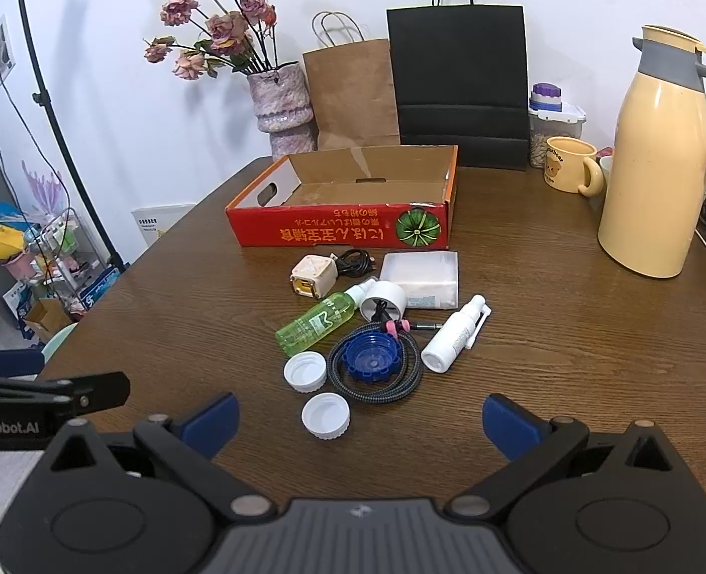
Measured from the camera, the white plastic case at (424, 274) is 38.7 centimetres away.
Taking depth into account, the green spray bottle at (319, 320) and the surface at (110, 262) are 186.2 centimetres apart.
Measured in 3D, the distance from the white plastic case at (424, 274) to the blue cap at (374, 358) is 10.6 centimetres.
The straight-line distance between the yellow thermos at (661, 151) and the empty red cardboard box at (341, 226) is 41.9 centimetres.
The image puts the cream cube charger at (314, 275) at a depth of 43.3 centimetres.
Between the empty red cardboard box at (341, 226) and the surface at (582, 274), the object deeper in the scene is the empty red cardboard box at (341, 226).
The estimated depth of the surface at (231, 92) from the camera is 88.7 centimetres.
